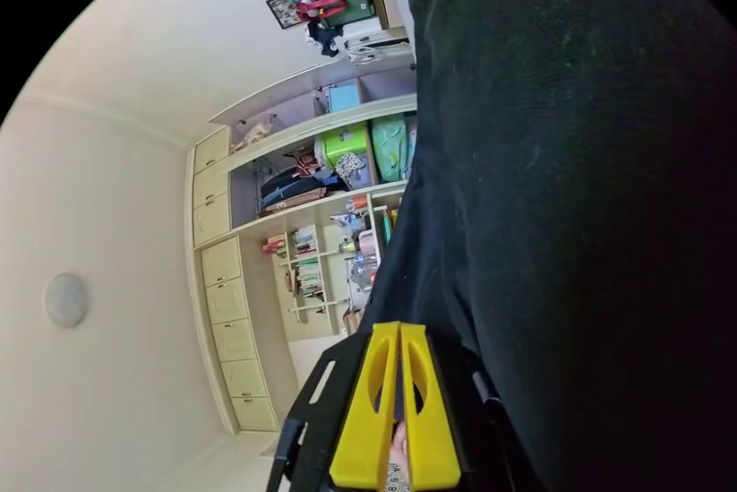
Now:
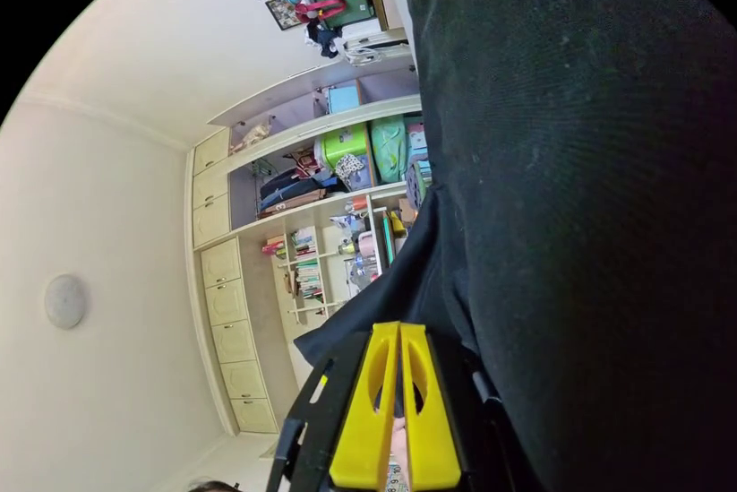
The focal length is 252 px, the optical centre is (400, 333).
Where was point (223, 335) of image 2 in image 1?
[224, 334]
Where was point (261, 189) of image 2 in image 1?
[261, 188]
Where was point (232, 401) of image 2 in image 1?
[232, 400]
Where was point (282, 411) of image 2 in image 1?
[283, 410]
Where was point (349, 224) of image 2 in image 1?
[350, 223]
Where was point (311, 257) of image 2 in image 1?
[311, 256]
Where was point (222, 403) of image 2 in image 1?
[223, 402]
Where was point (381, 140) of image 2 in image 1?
[381, 138]
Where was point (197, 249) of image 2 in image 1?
[198, 248]
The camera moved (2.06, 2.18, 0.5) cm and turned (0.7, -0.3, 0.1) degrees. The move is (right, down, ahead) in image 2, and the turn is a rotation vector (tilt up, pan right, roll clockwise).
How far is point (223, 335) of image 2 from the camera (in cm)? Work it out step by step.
In image 1: (224, 334)
Lens distortion: too large to triangulate
Depth ≈ 245.9 cm
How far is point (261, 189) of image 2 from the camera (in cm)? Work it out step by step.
In image 1: (261, 188)
Lens distortion: too large to triangulate
Depth ≈ 208.4 cm
